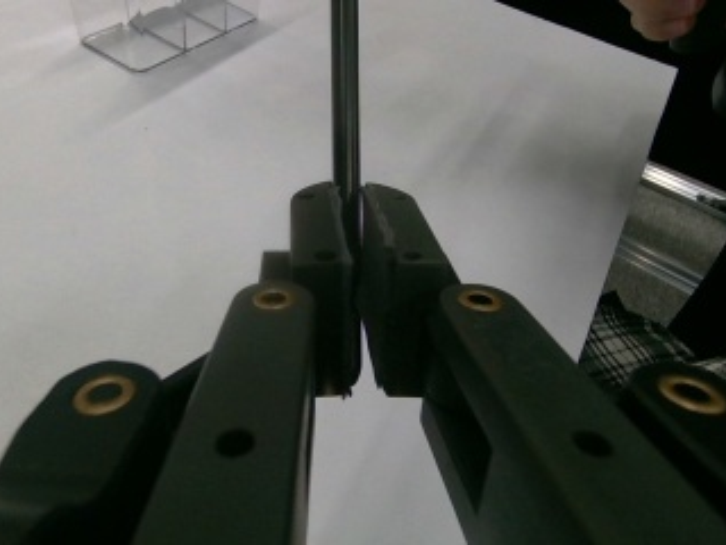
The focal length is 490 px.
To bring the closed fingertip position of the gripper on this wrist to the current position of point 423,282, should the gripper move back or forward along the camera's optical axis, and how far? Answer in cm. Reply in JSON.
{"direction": "back", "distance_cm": 1.9}

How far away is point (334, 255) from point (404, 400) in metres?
0.130

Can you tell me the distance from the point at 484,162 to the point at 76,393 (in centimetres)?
30.1

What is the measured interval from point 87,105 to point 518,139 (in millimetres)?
279

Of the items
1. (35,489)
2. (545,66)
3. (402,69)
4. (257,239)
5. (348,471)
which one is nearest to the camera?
(35,489)

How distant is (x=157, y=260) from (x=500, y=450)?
0.197 meters

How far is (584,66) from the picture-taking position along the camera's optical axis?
1.458 ft

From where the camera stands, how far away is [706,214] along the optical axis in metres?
1.575

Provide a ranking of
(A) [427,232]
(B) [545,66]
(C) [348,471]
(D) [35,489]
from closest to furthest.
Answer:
(D) [35,489] → (A) [427,232] → (C) [348,471] → (B) [545,66]

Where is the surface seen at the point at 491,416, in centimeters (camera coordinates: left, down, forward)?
(-1.6, 1.8, 6.4)

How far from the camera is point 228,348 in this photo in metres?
0.067

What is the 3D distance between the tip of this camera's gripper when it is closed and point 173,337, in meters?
0.122

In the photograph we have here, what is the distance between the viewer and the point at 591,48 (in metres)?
0.471

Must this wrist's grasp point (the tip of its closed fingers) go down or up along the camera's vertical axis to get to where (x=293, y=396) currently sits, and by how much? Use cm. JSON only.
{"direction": "down", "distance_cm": 2.0}

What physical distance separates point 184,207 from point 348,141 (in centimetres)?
15.0

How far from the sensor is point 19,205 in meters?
0.223

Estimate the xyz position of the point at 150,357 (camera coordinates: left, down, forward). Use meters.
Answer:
(0.085, 0.034, 0.191)

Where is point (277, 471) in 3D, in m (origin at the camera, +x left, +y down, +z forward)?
(0.009, 0.020, 0.050)

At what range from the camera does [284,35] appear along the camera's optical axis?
377 mm

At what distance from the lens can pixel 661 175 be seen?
1510mm

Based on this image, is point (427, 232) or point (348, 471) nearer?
point (427, 232)

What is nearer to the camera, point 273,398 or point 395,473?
point 273,398

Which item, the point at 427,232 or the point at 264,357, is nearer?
the point at 264,357

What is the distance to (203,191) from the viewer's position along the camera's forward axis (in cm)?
25.4

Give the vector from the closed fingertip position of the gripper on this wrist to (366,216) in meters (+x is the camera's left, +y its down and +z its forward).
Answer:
(-0.005, -0.008, 0.006)

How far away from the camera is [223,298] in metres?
0.217

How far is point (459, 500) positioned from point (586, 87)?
42.5cm
